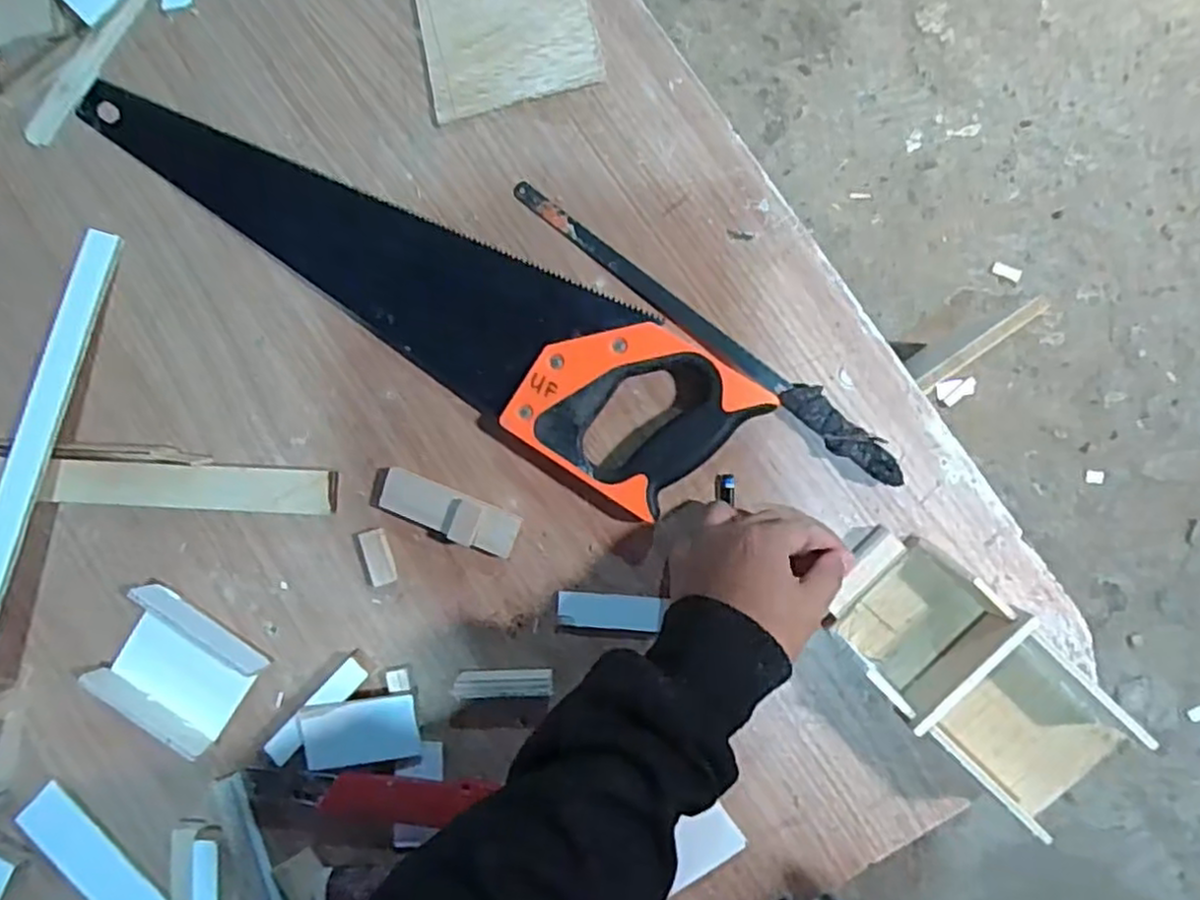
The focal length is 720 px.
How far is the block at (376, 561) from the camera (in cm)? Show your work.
Edge pixels: (368, 530), (386, 586)
True span ~ 4.0 cm
Span in the image = sqrt((386 - 368)**2 + (586 - 530)**2) = 59 px
Depth = focal length * true span / span in the image = 720 * 4.0 / 59 = 48.8 cm
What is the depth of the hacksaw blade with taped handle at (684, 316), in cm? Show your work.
Edge pixels: (527, 183), (903, 484)
True span ~ 31.8 cm
Span in the image = sqrt((903 - 527)**2 + (484 - 183)**2) = 482 px
Depth = focal length * true span / span in the image = 720 * 31.8 / 482 = 47.5 cm
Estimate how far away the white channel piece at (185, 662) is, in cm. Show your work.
Edge pixels: (127, 591), (256, 680)
True span ~ 11.0 cm
Span in the image = sqrt((256 - 127)**2 + (680 - 591)**2) = 157 px
Depth = focal length * true span / span in the image = 720 * 11.0 / 157 = 50.4 cm
